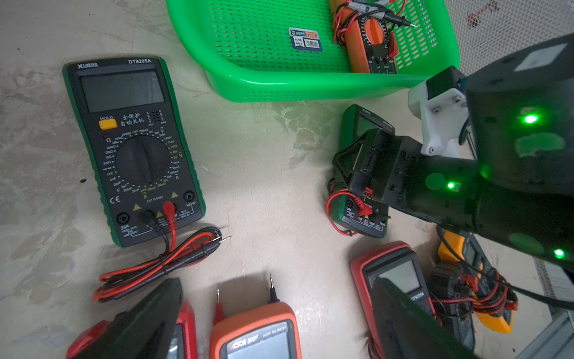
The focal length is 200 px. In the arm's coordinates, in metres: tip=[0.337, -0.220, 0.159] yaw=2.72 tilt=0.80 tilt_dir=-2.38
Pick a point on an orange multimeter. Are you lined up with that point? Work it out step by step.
Orange multimeter: pixel (369, 40)
Spot straight below the gripper: (231, 255)
Gap right in the image ~ 0.183 m
Gap up in the image ~ 0.286 m
Image right, in the arm's axes = (cos(yaw), sin(yaw)) = (cos(2.72), sin(2.72)) = (-0.912, 0.409)
Image up, in the arm's axes = (-sin(yaw), cos(yaw)) = (-0.409, -0.912)
Move = gap right * image right + gap up * image up = 0.183 * (-0.912, 0.409) + 0.286 * (-0.409, -0.912) = (-0.284, -0.186) m
Goal = tip + move = (0.337, -0.220) + (-0.284, -0.186) = (0.053, -0.406) m
Length of the move = sqrt((-0.284)**2 + (-0.186)**2) = 0.339 m
Lined up (within 0.02 m)? 0.339 >= 0.02, so no
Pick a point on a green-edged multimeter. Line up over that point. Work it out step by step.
Green-edged multimeter: pixel (360, 214)
Spot straight below the gripper: (231, 255)
Gap right in the image ~ 0.141 m
Gap up in the image ~ 0.041 m
Image right, in the arm's axes = (cos(yaw), sin(yaw)) = (cos(2.72), sin(2.72)) = (-0.912, 0.409)
Image up, in the arm's axes = (-sin(yaw), cos(yaw)) = (-0.409, -0.912)
Move = gap right * image right + gap up * image up = 0.141 * (-0.912, 0.409) + 0.041 * (-0.409, -0.912) = (-0.145, 0.020) m
Goal = tip + move = (0.337, -0.220) + (-0.145, 0.020) = (0.192, -0.200) m
Length of the move = sqrt((-0.145)**2 + 0.020**2) = 0.146 m
Lined up before the move (within 0.02 m)? 0.146 >= 0.02, so no
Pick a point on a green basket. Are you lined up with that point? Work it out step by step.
Green basket: pixel (279, 84)
Spot straight below the gripper: (231, 255)
Gap right in the image ~ 0.017 m
Gap up in the image ~ 0.137 m
Image right, in the arm's axes = (cos(yaw), sin(yaw)) = (cos(2.72), sin(2.72)) = (-0.912, 0.409)
Image up, in the arm's axes = (-sin(yaw), cos(yaw)) = (-0.409, -0.912)
Move = gap right * image right + gap up * image up = 0.017 * (-0.912, 0.409) + 0.137 * (-0.409, -0.912) = (-0.072, -0.118) m
Goal = tip + move = (0.337, -0.220) + (-0.072, -0.118) = (0.265, -0.338) m
Length of the move = sqrt((-0.072)**2 + (-0.118)**2) = 0.138 m
Lined up (within 0.02 m)? 0.138 >= 0.02, so no
